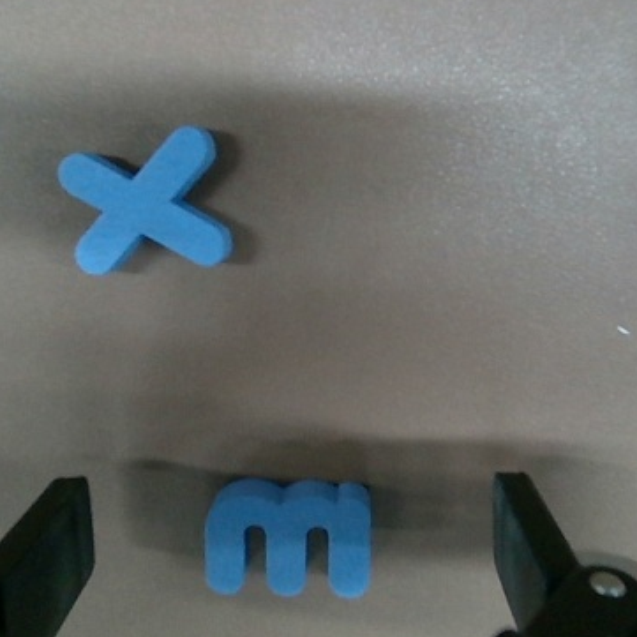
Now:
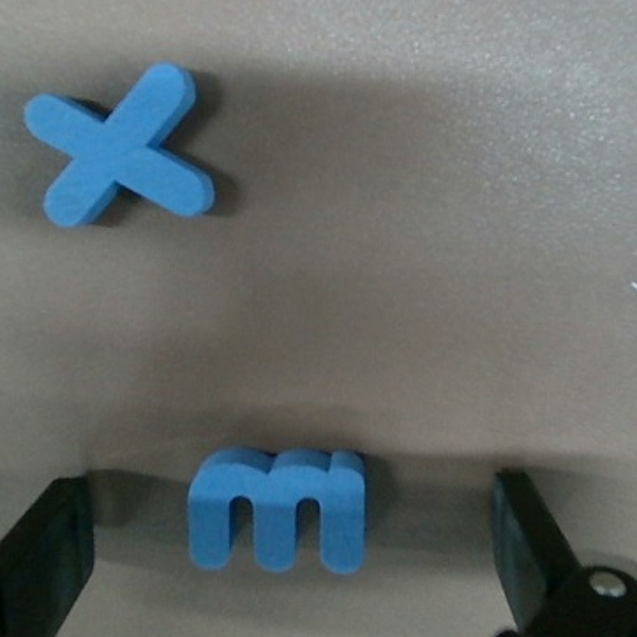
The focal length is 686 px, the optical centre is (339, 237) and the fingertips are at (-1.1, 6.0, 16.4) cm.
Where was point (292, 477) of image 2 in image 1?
[303, 508]
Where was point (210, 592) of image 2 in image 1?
[222, 607]
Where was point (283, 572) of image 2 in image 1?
[293, 596]
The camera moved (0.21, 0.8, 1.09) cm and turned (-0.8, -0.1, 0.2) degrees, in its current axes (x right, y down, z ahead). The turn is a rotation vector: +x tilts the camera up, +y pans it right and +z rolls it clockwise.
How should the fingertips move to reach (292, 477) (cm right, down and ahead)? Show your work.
Match in image 1: (303, 508)
Lens distortion: small
Corrected for the turn = (303, 508) rotated by (0.8, 0.1, -0.2) degrees = (305, 497)
Shift in y = 497 - 477 = 20 px
Pixels from centre = 497 - 237 = 260 px
Depth = (focal length × move down - pixels from centre × move ahead) / shift = (686 × 0.8 - 260 × 1.09) / 20 = (548.8 - 283.4) / 20 = 265.4 / 20 = 13.3 cm
Right of the camera = (x - centre x) × depth / focal length = (292 - 339) × 13.3 / 686 = -0.9 cm
Down from the camera = (y - centre y) × depth / focal length = (477 - 237) × 13.3 / 686 = 4.7 cm
From the fingertips = (right, down, depth) - fingertips = (-0.9, 4.7, 13.3) - (-1.1, 6.0, 16.4) = (0.2, -1.3, -3.1) cm
Between the fingers? maybe
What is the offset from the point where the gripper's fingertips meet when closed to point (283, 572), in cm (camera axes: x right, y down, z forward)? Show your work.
Match in image 1: (293, 596)
Lens distortion: small
Corrected for the turn = (293, 596) rotated by (0.8, 0.1, -0.2) degrees = (296, 584)
Shift in x = 296 - 283 = 13 px
Pixels from centre = 296 - 339 = -43 px
Depth = (focal length × move right - pixels from centre × move ahead) / shift = (686 × 0.21 - (-43) × 1.09) / 13 = (144.06 - (-46.87)) / 13 = 190.93 / 13 = 14.7 cm
Right of the camera = (x - centre x) × depth / focal length = (283 - 339) × 14.7 / 686 = -1.2 cm
Down from the camera = (y - centre y) × depth / focal length = (572 - 237) × 14.7 / 686 = 7.2 cm
From the fingertips = (right, down, depth) - fingertips = (-1.2, 7.2, 14.7) - (-1.1, 6.0, 16.4) = (-0.1, 1.2, -1.7) cm
Between the fingers? maybe
